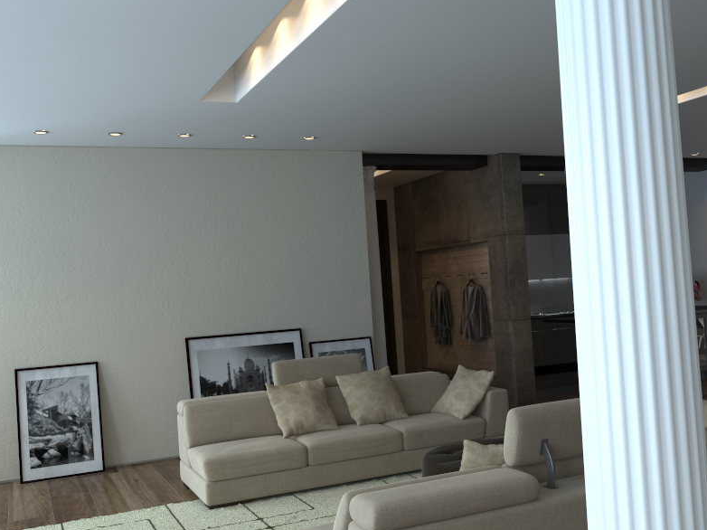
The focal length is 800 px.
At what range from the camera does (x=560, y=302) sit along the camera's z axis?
13319mm

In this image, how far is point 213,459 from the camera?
5715mm

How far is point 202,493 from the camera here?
18.9ft

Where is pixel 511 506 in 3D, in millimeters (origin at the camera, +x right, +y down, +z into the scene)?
(639, 978, 3221)

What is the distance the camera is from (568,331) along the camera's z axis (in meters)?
12.4

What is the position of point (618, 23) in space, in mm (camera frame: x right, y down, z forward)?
(368, -335, 1097)

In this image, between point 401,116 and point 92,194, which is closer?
point 401,116

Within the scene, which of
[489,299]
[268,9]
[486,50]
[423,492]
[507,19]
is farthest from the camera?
[489,299]

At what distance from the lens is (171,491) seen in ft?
21.0

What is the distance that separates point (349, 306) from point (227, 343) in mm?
1369

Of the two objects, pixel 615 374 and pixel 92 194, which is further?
pixel 92 194

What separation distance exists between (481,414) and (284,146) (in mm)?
3396

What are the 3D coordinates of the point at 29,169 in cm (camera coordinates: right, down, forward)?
(-294, -87, 741)

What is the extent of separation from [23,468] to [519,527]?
5324 millimetres

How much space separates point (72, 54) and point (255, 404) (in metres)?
3.02

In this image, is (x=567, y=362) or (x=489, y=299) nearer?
(x=489, y=299)

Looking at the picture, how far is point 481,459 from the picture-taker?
359 centimetres

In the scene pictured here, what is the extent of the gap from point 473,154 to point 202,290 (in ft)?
11.7

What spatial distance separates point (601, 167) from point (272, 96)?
5.19 m

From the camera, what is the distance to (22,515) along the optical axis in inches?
236

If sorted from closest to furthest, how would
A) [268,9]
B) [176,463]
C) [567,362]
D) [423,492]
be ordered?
[423,492] → [268,9] → [176,463] → [567,362]

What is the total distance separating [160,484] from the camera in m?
6.69

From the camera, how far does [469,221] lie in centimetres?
1010
